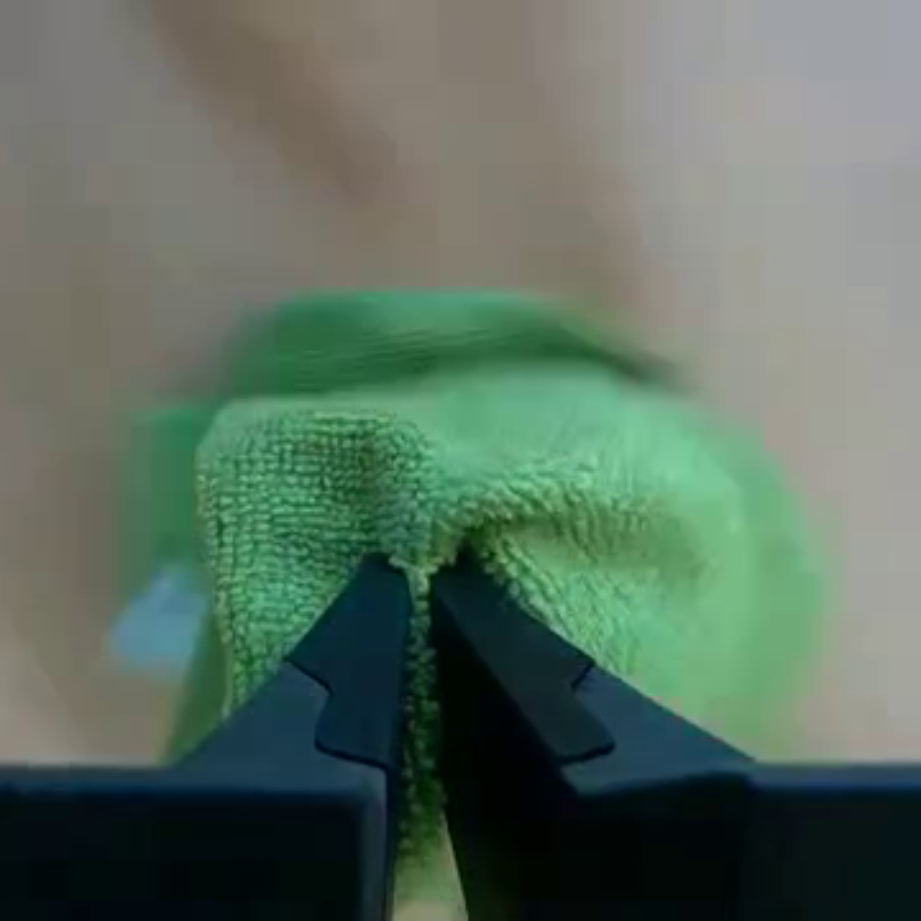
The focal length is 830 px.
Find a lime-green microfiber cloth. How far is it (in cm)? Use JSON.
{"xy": [341, 423], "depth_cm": 10.3}
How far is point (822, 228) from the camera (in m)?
0.211
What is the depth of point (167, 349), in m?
0.212
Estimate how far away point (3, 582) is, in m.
0.221
